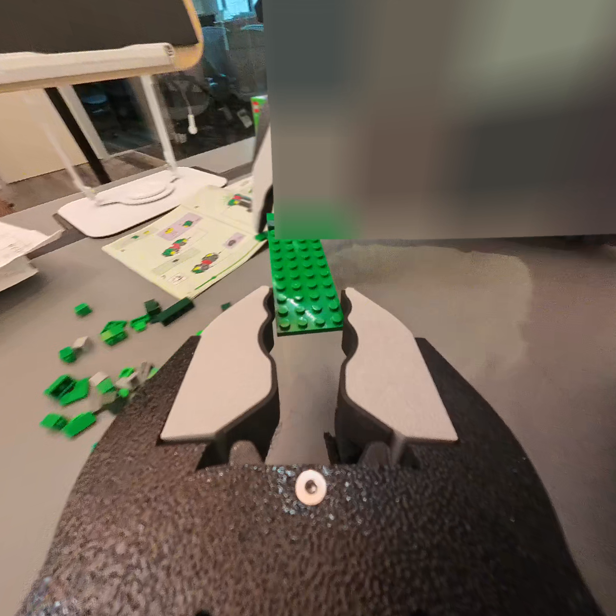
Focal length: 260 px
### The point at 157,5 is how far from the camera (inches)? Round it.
About 13 in from the camera.

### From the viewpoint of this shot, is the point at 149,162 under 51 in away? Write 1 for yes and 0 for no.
0

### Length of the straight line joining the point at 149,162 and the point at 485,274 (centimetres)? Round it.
347 cm or so.

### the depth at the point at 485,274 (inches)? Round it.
Depth: 10 in.

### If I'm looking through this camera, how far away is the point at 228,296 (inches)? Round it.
The depth is 10 in.

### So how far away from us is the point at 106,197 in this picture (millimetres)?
Roughly 415 mm from the viewpoint.

